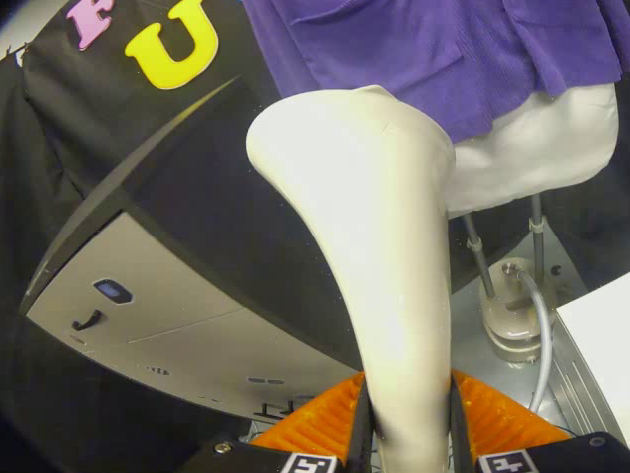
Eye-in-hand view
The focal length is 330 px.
camera-to-cream garment steamer at (378, 235) distance = 11.7 centimeters
white mannequin torso visible = yes
the spot at pixel (502, 290) distance from viewpoint = 79.3 centimeters
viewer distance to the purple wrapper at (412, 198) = can't see any purple wrapper
